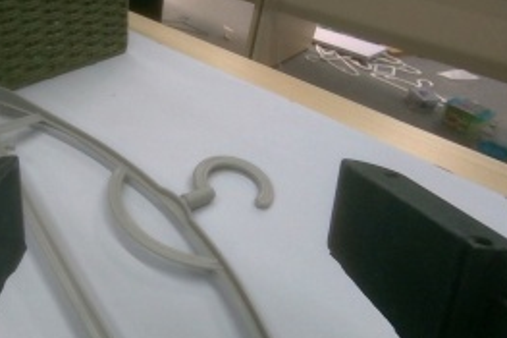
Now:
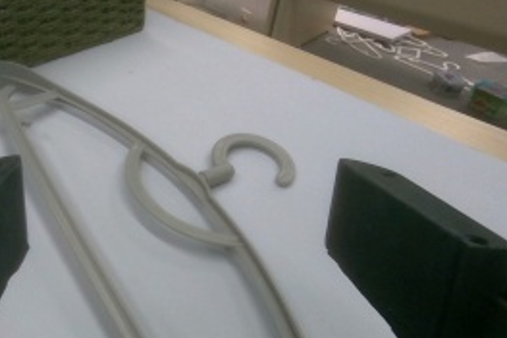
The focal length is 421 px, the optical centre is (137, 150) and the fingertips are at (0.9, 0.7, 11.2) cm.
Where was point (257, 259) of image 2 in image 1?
[237, 282]
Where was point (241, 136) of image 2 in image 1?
[222, 158]
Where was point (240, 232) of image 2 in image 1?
[220, 255]
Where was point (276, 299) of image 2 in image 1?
[255, 320]
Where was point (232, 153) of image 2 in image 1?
[212, 176]
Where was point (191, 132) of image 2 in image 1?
[172, 155]
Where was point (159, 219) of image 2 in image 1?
[140, 242]
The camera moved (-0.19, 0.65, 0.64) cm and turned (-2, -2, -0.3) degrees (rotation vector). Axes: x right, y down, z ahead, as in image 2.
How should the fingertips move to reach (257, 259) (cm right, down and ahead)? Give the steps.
In image 1: (237, 282)
Lens distortion: small
Corrected for the turn = (237, 282) rotated by (2, 2, 0.3) degrees = (251, 268)
Shift in y = 268 - 259 = 9 px, too small to triangulate
Depth by eye ≈ 24.6 cm
Right of the camera = (x - centre x) * depth / focal length = (257 - 137) * 24.6 / 421 = 7.0 cm
Down from the camera = (y - centre y) * depth / focal length = (259 - 150) * 24.6 / 421 = 6.4 cm
Offset = (right, down, depth) - fingertips = (7.0, 6.4, 24.6) - (0.9, 0.7, 11.2) = (6.1, 5.7, 13.4) cm
Between the fingers? no
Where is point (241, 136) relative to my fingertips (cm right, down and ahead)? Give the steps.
In image 1: (222, 158)
Lens distortion: small
Corrected for the turn = (222, 158) rotated by (2, 2, 0.3) degrees = (237, 144)
Shift in y = 144 - 136 = 8 px, too small to triangulate
Depth by eye ≈ 34.6 cm
Right of the camera = (x - centre x) * depth / focal length = (241 - 137) * 34.6 / 421 = 8.5 cm
Down from the camera = (y - centre y) * depth / focal length = (136 - 150) * 34.6 / 421 = -1.2 cm
Offset = (right, down, depth) - fingertips = (8.5, -1.2, 34.6) - (0.9, 0.7, 11.2) = (7.6, -1.9, 23.4) cm
Between the fingers? no
